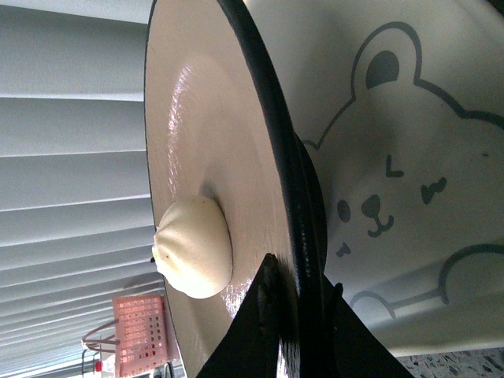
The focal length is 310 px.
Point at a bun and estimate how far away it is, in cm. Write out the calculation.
Pixel: (194, 247)
Opposite edges: (179, 199), (204, 298)
Size in the image = √((204 − 179)² + (298 − 199)²) = 102 px
Physical size ≈ 5.4 cm
Distance from the camera = focal length × physical size ÷ size in the image = 310 × 5.4 ÷ 102 = 16.4 cm
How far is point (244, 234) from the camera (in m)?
0.144
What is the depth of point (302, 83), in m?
0.167
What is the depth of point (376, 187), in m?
0.125
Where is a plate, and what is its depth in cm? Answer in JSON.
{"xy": [197, 142], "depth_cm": 18.6}
